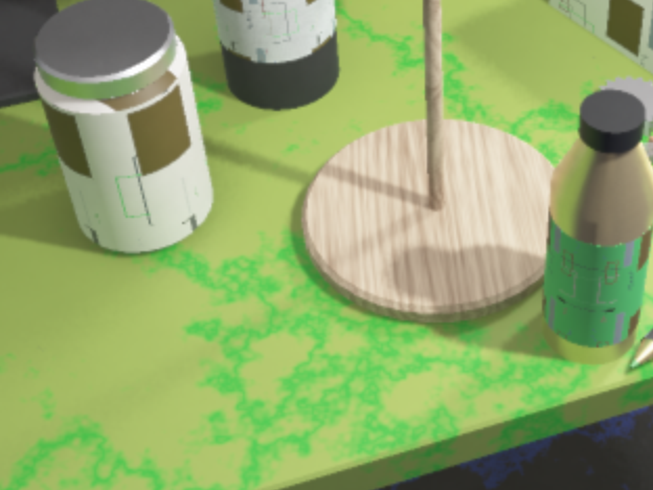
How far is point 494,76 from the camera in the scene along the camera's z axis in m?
0.818

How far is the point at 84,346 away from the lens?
27.18 inches

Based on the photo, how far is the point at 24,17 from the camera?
883 mm

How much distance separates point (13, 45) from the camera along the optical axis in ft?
2.830

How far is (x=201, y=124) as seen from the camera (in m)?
0.807

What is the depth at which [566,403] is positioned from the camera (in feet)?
2.103

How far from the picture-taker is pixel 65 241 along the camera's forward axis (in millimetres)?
745

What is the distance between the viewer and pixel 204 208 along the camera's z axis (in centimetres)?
73.6
